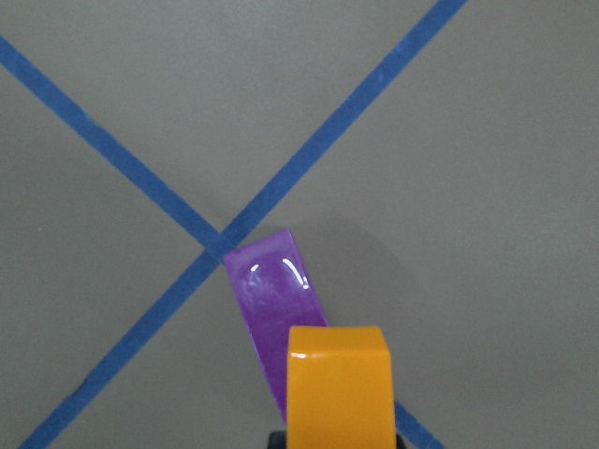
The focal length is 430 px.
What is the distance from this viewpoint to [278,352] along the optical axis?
16.9cm

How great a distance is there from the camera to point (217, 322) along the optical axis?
206 millimetres

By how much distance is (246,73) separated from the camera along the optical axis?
203 mm

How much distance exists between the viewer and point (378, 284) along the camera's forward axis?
20.5 cm

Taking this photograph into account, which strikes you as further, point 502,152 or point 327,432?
point 502,152

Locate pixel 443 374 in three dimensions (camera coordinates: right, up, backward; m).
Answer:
(0.068, -0.072, -0.206)

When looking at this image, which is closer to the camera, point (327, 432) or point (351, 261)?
point (327, 432)

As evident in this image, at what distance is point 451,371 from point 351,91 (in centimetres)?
14.1

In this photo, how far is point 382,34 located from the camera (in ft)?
0.66

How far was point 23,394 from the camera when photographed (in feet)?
0.68

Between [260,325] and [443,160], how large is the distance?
11.3 cm

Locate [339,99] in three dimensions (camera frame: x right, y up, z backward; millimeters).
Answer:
(18, 58, -203)

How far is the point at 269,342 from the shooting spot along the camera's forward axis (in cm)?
17.0

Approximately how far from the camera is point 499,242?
0.20 m

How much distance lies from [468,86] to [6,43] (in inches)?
8.60

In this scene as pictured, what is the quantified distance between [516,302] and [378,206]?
0.261ft

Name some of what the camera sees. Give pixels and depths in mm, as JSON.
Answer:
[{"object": "orange trapezoid", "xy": [339, 383], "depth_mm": 139}, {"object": "purple block", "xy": [271, 295], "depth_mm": 171}]

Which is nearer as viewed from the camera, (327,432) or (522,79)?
(327,432)
